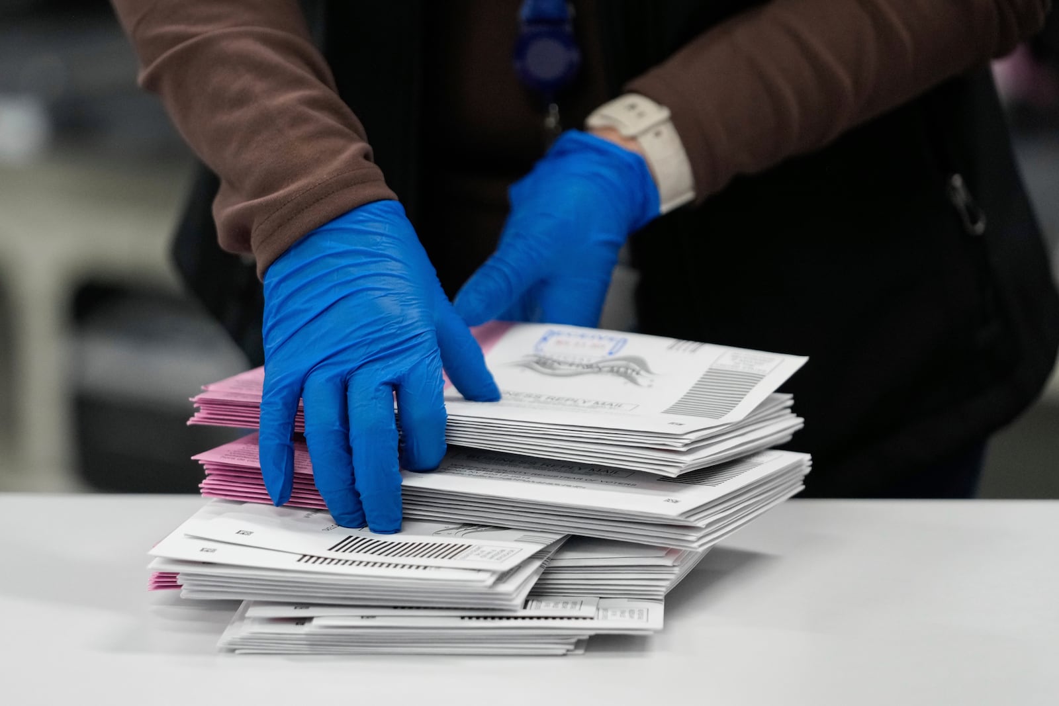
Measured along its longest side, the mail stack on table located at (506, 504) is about 12.6 in.
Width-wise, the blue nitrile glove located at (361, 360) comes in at 4.6 in.
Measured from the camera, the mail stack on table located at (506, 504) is 28.0 in away.
